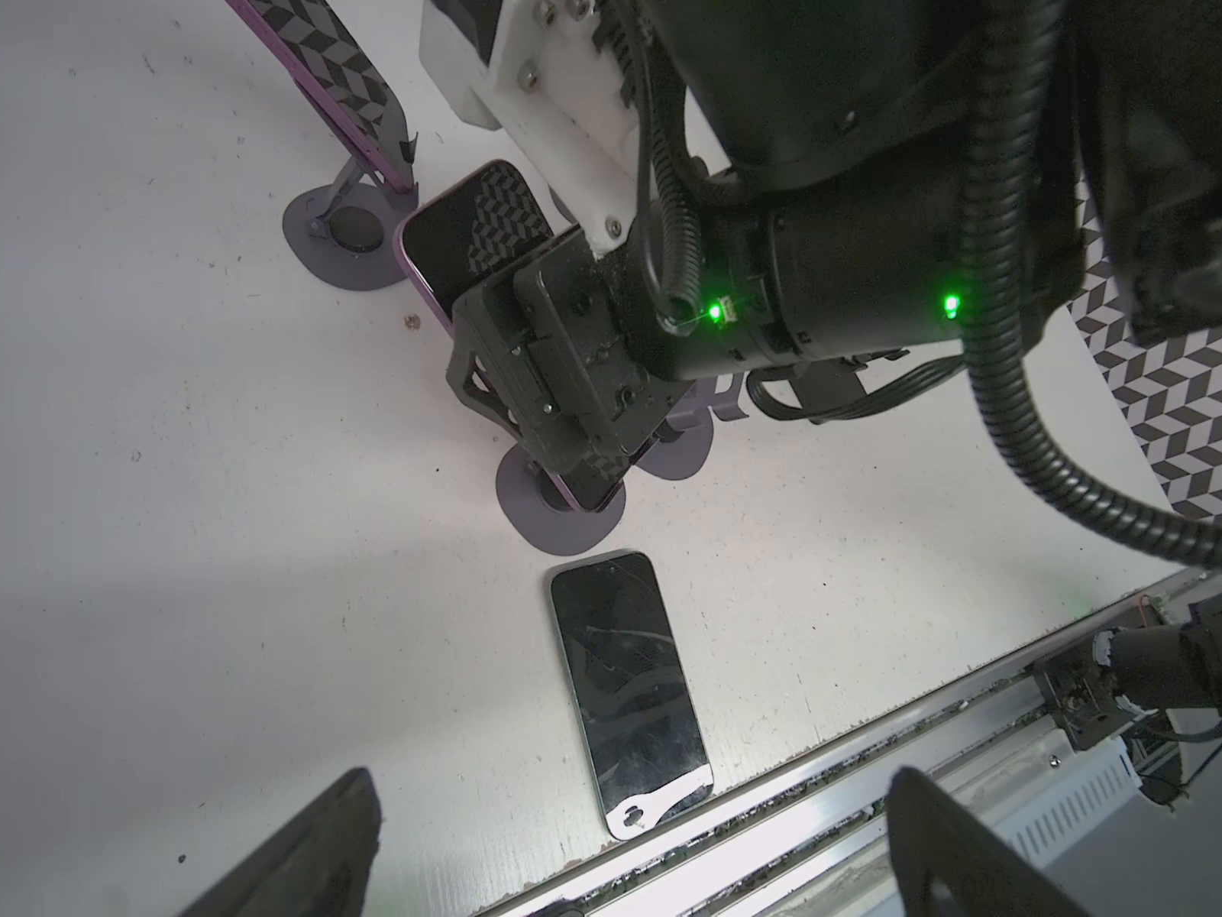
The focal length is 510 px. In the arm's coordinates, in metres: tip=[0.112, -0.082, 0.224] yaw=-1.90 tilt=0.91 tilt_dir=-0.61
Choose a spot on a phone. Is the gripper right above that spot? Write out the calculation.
Phone: at (630, 685)
Spot straight below the gripper: (483, 739)
Error right in the picture: about 0.085 m
Error up in the picture: about 0.027 m
Picture right, in the arm's axes = (cos(yaw), sin(yaw)) = (cos(-1.90), sin(-1.90)) = (-0.323, -0.946)
Picture up, in the arm's axes = (-sin(yaw), cos(yaw)) = (0.946, -0.323)
Move = error right * picture right + error up * picture up = 0.085 * (-0.323, -0.946) + 0.027 * (0.946, -0.323) = (-0.002, -0.089) m
Target = tip + move = (0.112, -0.082) + (-0.002, -0.089) = (0.110, -0.171) m
Length of the move = sqrt((-0.002)^2 + (-0.089)^2) = 0.089 m
Lined up (within 0.02 m)? 0.089 >= 0.02, so no
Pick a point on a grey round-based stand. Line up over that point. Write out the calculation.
Grey round-based stand: at (559, 529)
Spot straight below the gripper: (483, 739)
Error right in the picture: about 0.039 m
Error up in the picture: about 0.116 m
Picture right, in the arm's axes = (cos(yaw), sin(yaw)) = (cos(-1.90), sin(-1.90)) = (-0.323, -0.946)
Picture up, in the arm's axes = (-sin(yaw), cos(yaw)) = (0.946, -0.323)
Move = error right * picture right + error up * picture up = 0.039 * (-0.323, -0.946) + 0.116 * (0.946, -0.323) = (0.097, -0.074) m
Target = tip + move = (0.112, -0.082) + (0.097, -0.074) = (0.209, -0.156) m
Length of the move = sqrt(0.097^2 + (-0.074)^2) = 0.122 m
Lined up to begin with (within 0.02 m)? 0.122 >= 0.02, so no
